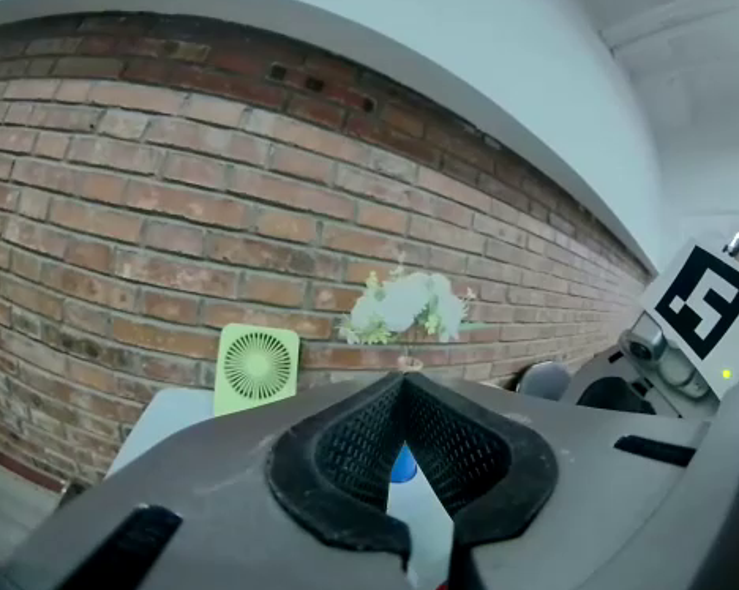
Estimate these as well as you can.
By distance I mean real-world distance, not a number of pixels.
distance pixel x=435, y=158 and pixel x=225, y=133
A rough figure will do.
about 44 centimeters
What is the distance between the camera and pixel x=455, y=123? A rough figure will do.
about 48 centimeters
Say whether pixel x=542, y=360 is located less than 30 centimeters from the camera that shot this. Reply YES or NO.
NO
